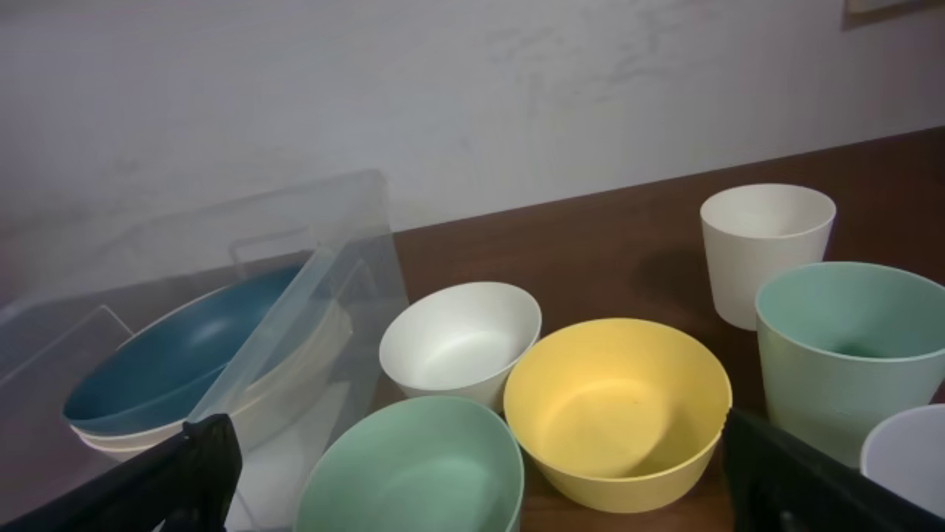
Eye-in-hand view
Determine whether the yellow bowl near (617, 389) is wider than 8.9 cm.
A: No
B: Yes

B

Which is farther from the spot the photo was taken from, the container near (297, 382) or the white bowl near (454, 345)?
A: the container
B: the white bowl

B

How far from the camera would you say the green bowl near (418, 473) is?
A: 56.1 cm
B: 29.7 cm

B

